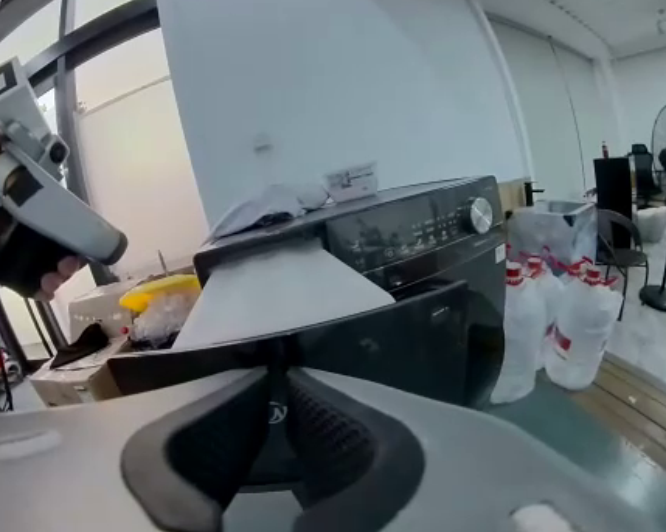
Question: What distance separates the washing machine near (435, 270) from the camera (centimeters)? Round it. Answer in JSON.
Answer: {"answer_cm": 40}

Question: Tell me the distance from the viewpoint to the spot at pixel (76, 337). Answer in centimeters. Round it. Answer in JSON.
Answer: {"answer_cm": 76}

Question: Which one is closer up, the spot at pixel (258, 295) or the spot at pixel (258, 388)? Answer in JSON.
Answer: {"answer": "spot at pixel (258, 388)"}

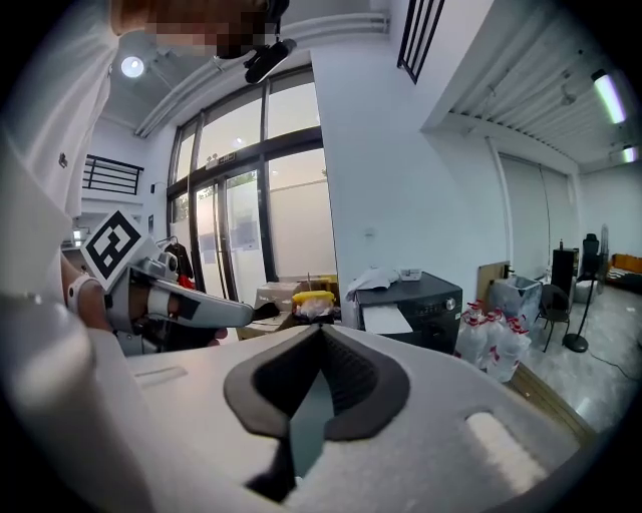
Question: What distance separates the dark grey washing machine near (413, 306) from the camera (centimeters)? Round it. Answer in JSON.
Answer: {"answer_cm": 66}

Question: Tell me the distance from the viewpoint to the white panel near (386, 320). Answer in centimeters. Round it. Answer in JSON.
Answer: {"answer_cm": 60}

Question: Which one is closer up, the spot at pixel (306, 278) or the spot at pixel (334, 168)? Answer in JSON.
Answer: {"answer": "spot at pixel (334, 168)"}

